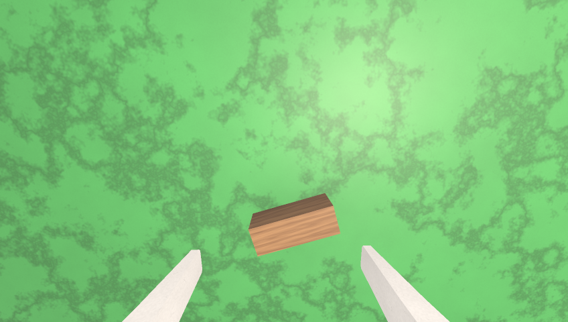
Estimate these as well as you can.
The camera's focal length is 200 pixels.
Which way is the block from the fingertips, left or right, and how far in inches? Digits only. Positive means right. 0.3
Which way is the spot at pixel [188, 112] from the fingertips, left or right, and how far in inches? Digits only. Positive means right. -2.4
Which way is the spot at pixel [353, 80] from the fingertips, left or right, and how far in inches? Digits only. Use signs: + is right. 1.9
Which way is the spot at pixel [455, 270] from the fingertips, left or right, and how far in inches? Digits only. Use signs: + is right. 5.5
